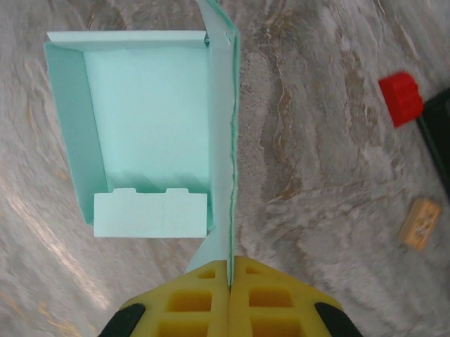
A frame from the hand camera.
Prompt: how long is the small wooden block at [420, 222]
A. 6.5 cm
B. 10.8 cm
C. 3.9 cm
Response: A.

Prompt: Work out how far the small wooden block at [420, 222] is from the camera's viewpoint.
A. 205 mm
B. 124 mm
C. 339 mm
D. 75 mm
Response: C.

